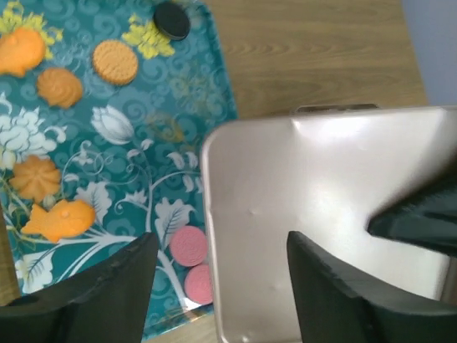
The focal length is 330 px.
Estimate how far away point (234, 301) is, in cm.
23.4
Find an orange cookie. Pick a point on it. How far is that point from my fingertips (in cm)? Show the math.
Where the fingertips would meet: pixel (221, 240), depth: about 14.9 cm
Orange cookie: pixel (115, 61), depth: about 34.9 cm
Forward = object depth - fingertip depth = 34.9 - 14.9 = 20.0 cm
Right of the fingertips: about -11.6 cm
Down from the fingertips: about -16.8 cm
Distance = sqrt(forward^2 + right^2 + down^2) = sqrt(20.0^2 + (-11.6)^2 + (-16.8)^2) = 28.6 cm
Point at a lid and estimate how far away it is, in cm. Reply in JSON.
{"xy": [314, 176], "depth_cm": 21.0}
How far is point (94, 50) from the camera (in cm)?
34.1
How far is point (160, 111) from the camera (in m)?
0.377
